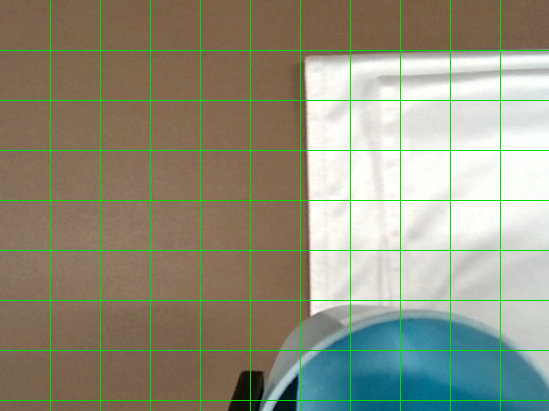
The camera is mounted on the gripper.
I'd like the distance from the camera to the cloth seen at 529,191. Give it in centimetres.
31.0 cm
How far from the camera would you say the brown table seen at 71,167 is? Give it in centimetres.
32.4 cm
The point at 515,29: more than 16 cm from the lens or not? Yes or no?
yes
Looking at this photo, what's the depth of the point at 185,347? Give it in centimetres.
31.0 cm
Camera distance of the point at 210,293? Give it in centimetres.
31.3 cm
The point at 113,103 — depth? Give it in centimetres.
32.7 cm
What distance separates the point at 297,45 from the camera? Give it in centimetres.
32.6 cm
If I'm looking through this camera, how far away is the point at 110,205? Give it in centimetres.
32.1 cm
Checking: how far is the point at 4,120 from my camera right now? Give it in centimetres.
32.8 cm
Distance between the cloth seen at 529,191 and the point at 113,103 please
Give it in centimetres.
26.6 cm
